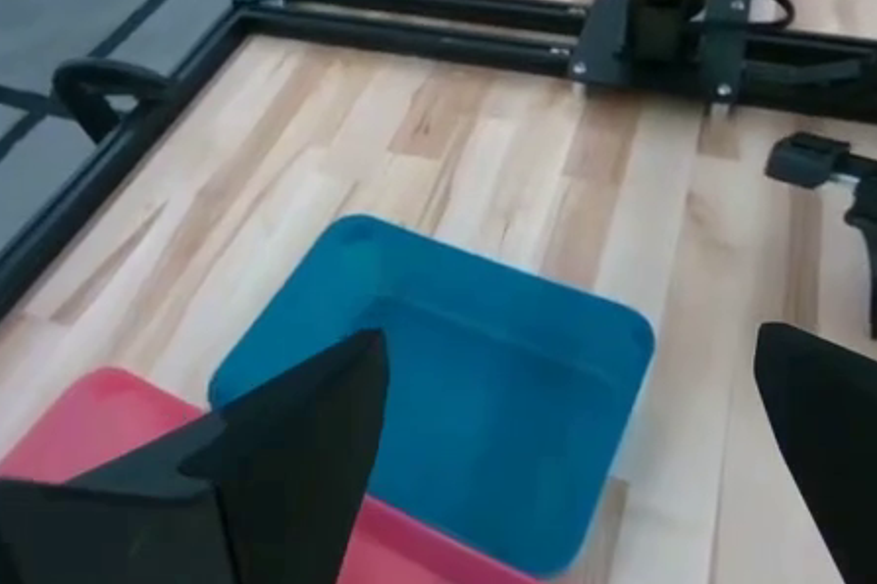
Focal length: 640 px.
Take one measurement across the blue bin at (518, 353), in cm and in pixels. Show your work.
True size ≈ 19.3 cm
Edges: (276, 296), (612, 457)
Size in pixels = √((612 - 276)² + (457 - 296)²) = 373 px
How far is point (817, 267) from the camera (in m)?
0.39
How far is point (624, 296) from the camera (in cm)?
38.6
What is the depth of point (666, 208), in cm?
42.5
